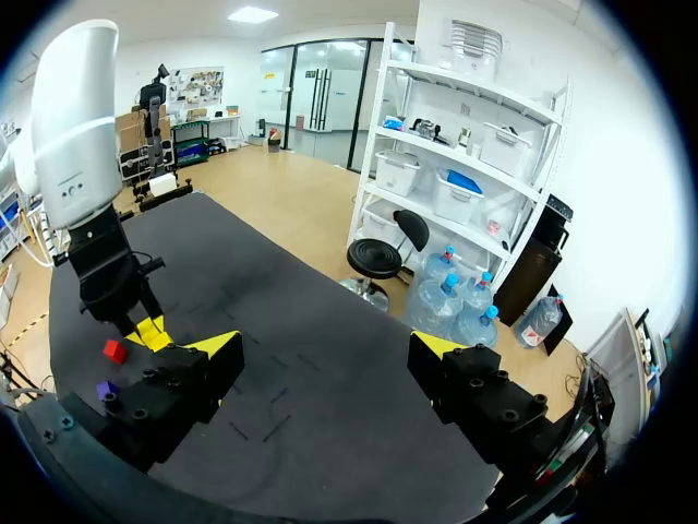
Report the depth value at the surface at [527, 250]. 3.6ft
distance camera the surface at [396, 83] 4.5ft
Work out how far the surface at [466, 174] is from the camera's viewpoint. 4.6ft
